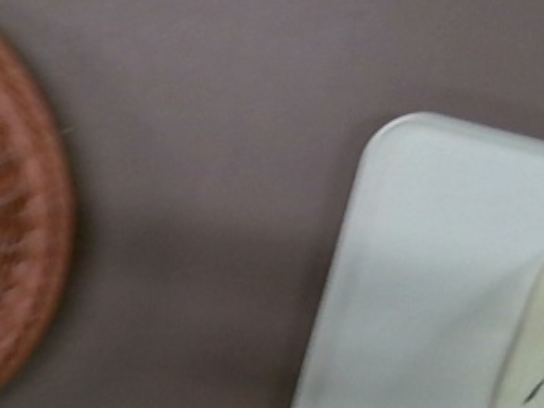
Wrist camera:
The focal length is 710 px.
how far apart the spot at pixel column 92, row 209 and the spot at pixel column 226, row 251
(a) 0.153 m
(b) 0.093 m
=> b
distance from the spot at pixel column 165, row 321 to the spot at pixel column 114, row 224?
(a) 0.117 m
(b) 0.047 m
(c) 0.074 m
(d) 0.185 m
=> c
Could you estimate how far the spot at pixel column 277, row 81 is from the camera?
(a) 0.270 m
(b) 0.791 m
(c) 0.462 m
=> c
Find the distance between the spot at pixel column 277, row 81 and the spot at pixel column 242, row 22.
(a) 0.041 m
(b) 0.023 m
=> a
